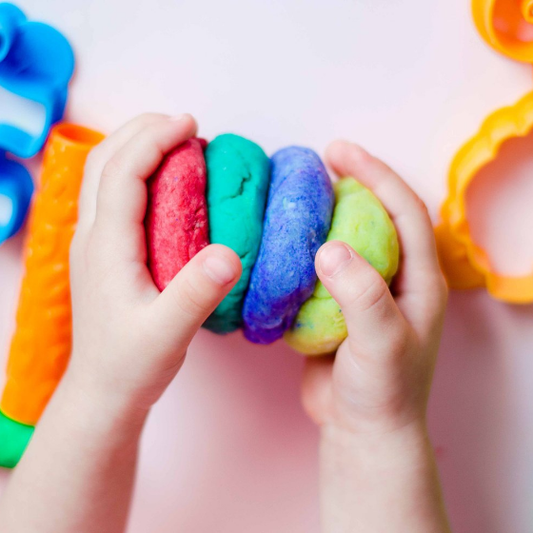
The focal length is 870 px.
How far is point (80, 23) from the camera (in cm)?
32.6
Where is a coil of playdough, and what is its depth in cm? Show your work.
Pixel: (236, 214)
Endpoints: (230, 330), (238, 136)
Size in pixels = √((238 - 230)² + (330 - 136)²) = 194 px
Physical size ≈ 6.2 cm
Distance from the camera = focal length × physical size / size in pixels = 870 × 6.2 / 194 = 27.8 cm
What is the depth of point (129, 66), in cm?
33.0
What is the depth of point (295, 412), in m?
0.357
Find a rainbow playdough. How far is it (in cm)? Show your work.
Pixel: (276, 237)
Endpoints: (167, 157), (388, 281)
Size in pixels = √((388 - 167)² + (281 - 157)²) = 253 px
Physical size ≈ 8.1 cm
Distance from the camera = focal length × physical size / size in pixels = 870 × 8.1 / 253 = 27.9 cm
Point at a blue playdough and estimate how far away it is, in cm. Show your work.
Pixel: (288, 244)
Endpoints: (266, 343), (309, 150)
Size in pixels = √((309 - 266)² + (343 - 150)²) = 198 px
Physical size ≈ 6.2 cm
Distance from the camera = focal length × physical size / size in pixels = 870 × 6.2 / 198 = 27.2 cm
